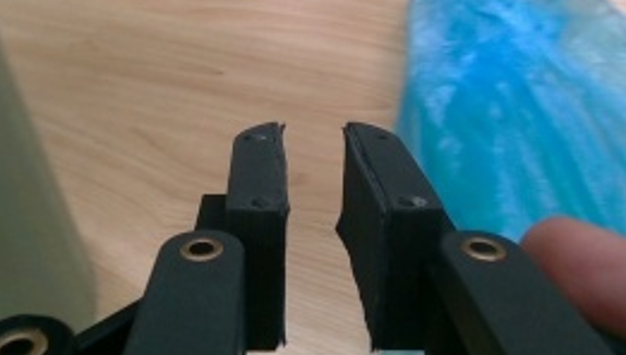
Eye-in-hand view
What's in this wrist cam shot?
A black two-jaw gripper is held open over a light wood surface, with crumpled blue plastic to the right.

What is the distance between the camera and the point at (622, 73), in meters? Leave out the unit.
0.281

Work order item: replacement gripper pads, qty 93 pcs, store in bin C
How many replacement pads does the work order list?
The work order lists 93 pcs.

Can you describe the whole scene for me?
Two black gripper jaws with brass-coloured bushings point into a view of a pale wood-grain surface, and nothing is between them. Translucent blue plastic fills the upper right, with a human fingertip near the right edge. A blurry grey-green object runs along the left side.

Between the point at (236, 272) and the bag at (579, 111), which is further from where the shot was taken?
bag at (579, 111)

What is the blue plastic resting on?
A light wood-grain surface.

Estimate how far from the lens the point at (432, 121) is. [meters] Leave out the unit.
0.238

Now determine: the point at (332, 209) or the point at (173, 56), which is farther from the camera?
point at (173, 56)

